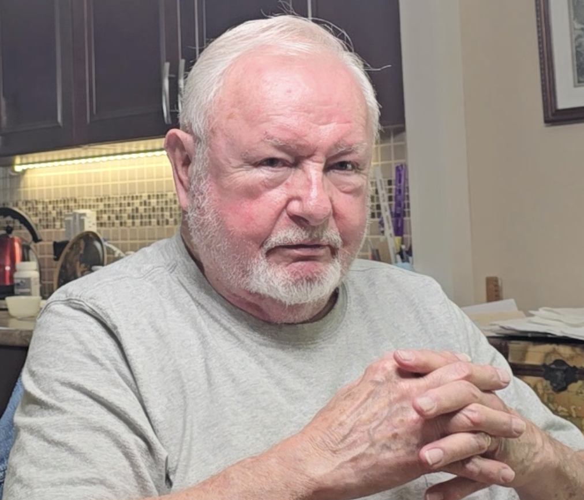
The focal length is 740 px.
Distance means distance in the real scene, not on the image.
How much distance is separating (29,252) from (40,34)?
85 centimetres

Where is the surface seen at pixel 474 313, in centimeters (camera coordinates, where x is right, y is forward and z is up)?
(44, 181, -15)

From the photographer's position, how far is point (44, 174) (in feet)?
10.0

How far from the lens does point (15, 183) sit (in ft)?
10.3

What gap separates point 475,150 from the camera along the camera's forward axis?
6.82 feet

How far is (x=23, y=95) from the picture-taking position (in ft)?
8.94

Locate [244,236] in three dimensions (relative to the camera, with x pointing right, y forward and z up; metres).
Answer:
(-0.06, 0.97, 0.02)

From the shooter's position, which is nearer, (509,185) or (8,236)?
(509,185)

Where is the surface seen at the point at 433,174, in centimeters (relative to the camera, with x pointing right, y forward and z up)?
(38, 201, 20)

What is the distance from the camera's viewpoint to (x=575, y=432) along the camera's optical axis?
3.67 ft

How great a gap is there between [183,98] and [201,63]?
6 cm

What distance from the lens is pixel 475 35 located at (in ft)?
6.82

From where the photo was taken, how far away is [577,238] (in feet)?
6.37

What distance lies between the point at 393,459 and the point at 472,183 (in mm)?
1395

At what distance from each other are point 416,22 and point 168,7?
84 centimetres

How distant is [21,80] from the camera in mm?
2732

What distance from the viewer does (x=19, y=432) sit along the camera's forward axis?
2.85ft

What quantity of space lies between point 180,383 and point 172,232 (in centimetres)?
184

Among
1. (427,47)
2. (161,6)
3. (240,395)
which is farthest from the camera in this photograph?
(161,6)

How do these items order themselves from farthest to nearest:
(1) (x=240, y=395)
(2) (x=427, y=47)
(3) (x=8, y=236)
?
(3) (x=8, y=236)
(2) (x=427, y=47)
(1) (x=240, y=395)

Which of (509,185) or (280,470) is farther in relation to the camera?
(509,185)

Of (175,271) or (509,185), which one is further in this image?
(509,185)

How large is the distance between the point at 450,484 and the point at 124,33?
2027 mm
